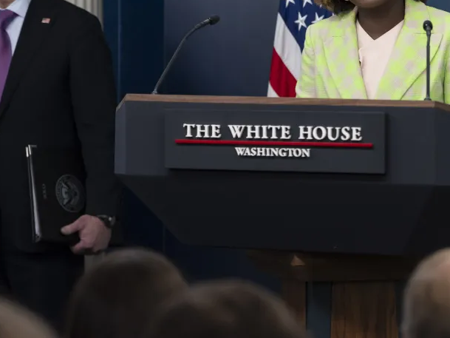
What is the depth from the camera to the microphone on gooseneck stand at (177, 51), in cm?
584.0
